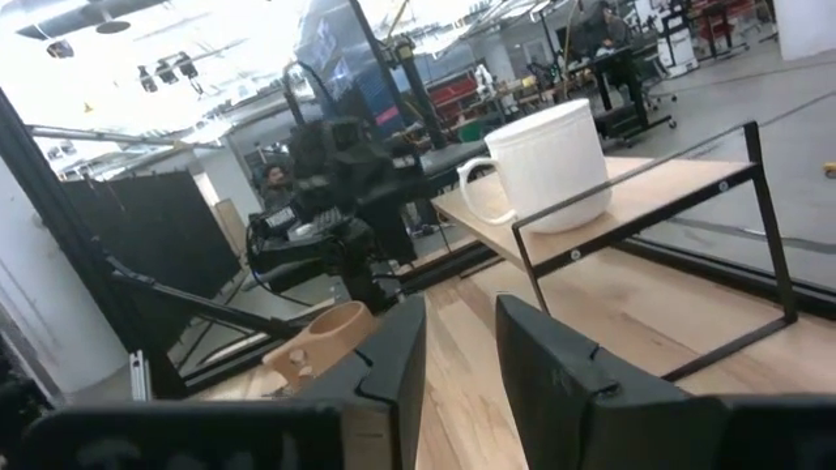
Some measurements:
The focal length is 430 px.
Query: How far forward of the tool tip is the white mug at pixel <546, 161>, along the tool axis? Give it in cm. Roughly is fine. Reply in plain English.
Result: The gripper's remaining advance to be level with the white mug at pixel <546, 161> is 22 cm.
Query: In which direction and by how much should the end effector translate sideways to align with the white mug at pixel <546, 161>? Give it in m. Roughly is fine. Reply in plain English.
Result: The TCP must translate sideways to align with the white mug at pixel <546, 161>, by 0.09 m right.
